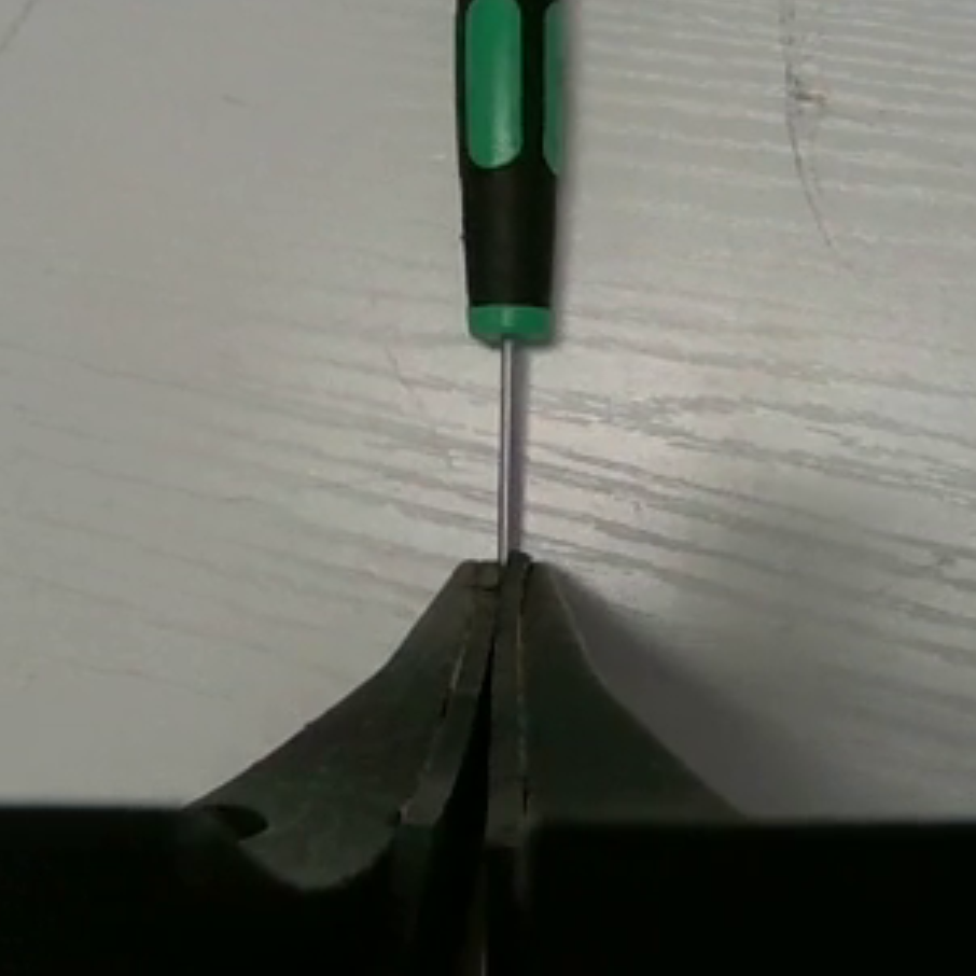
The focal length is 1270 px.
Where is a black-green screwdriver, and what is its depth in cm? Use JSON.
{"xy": [512, 50], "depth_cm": 14.9}
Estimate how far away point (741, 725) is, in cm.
14.5
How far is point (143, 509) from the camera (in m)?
0.159
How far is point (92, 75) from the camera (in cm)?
16.6
